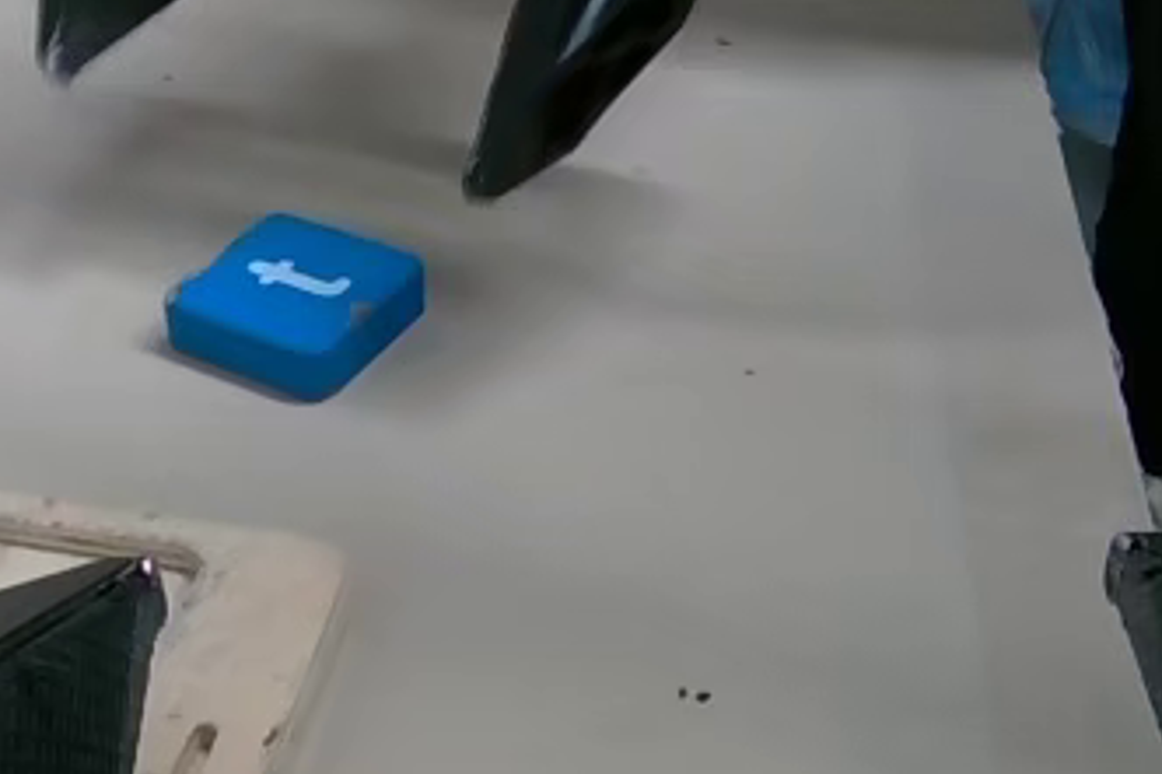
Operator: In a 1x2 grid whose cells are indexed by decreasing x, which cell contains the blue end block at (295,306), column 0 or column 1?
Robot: Column 1
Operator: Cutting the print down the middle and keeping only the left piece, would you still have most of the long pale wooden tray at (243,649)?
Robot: Yes
